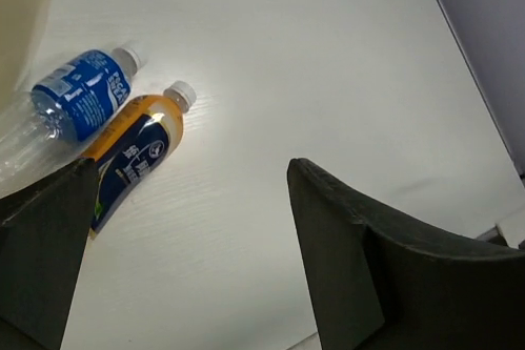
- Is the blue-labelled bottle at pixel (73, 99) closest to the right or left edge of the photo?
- Left.
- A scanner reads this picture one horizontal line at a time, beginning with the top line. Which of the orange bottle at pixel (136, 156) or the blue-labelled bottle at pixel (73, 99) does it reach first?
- The blue-labelled bottle.
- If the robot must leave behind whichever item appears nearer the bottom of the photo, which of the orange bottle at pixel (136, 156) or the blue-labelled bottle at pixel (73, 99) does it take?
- The blue-labelled bottle.
